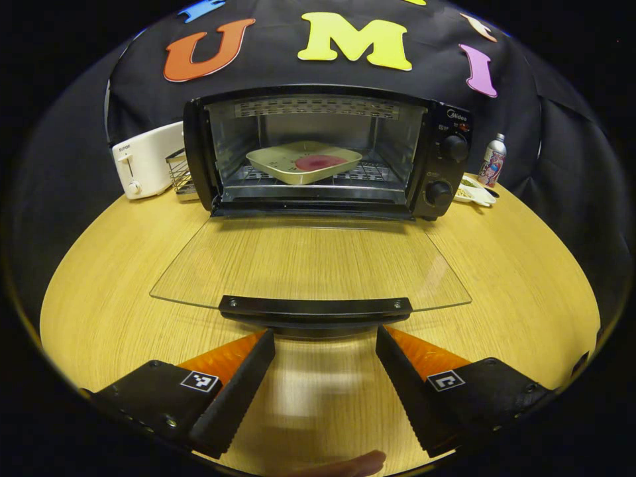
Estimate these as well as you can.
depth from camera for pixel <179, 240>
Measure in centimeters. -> I'd estimate 25.7 cm.
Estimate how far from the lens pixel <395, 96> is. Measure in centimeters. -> Roughly 16.4 cm from the viewpoint.
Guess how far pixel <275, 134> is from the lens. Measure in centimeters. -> Close to 42.4 cm.
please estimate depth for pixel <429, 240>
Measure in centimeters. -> 25.4 cm from the camera.
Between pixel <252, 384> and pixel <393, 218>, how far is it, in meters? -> approx 0.256 m
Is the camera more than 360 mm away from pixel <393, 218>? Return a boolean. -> False
